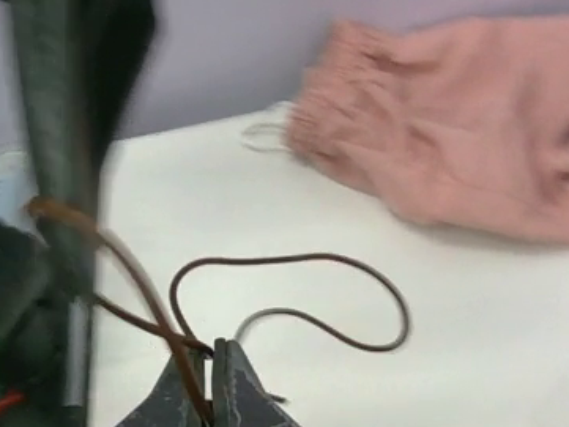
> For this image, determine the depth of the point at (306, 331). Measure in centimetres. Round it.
About 54 centimetres
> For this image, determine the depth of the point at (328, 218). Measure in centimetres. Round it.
About 63 centimetres
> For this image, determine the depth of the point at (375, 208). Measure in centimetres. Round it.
About 63 centimetres
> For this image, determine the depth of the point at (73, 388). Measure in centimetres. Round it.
About 52 centimetres
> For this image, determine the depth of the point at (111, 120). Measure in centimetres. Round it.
About 14 centimetres
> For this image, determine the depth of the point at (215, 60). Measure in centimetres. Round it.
About 75 centimetres
